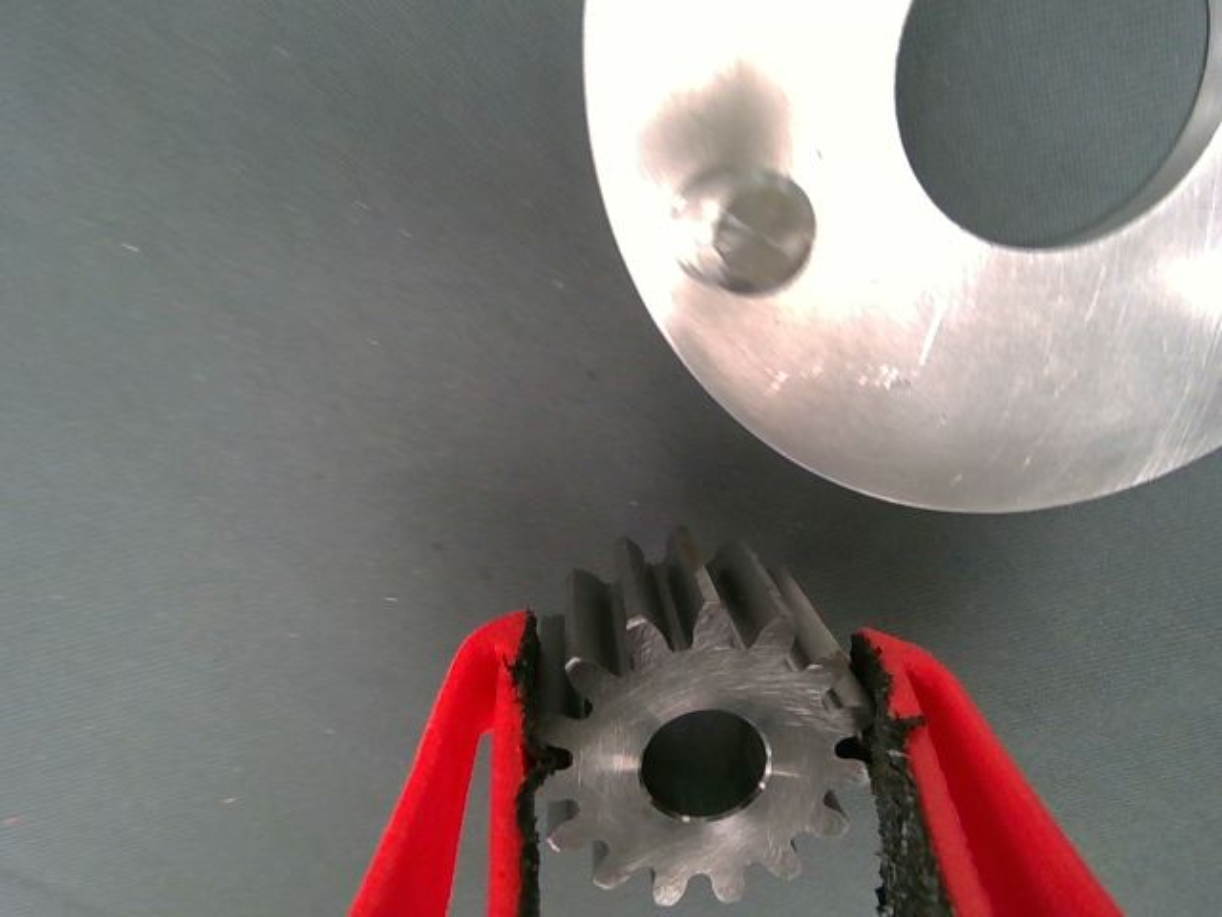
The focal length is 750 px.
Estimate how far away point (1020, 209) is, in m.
0.115
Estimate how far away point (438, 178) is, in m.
0.110
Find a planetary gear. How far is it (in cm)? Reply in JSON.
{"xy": [703, 765], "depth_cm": 9.1}
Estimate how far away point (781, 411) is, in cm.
11.9
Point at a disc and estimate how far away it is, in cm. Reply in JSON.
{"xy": [898, 323], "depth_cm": 11.6}
